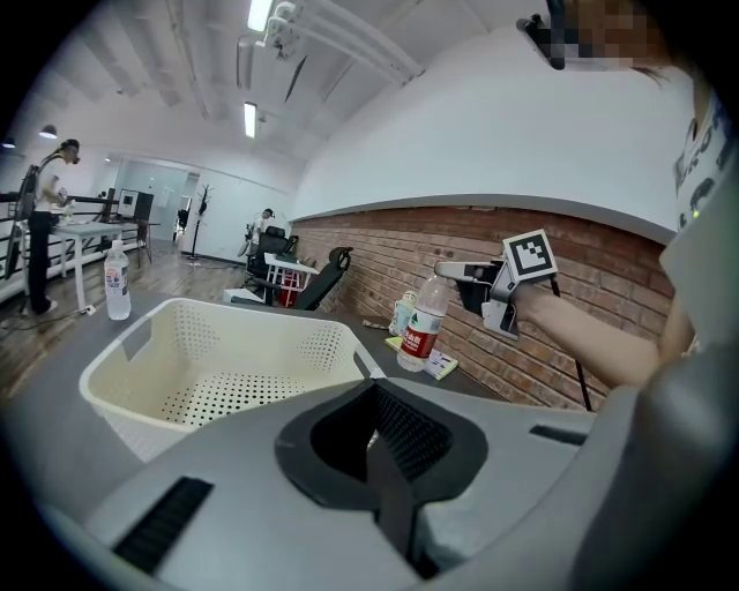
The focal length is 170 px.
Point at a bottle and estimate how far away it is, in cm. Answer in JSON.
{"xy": [432, 303], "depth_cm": 31.2}
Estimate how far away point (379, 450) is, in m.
0.25
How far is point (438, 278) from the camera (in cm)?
31.0
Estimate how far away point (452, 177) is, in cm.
64.4
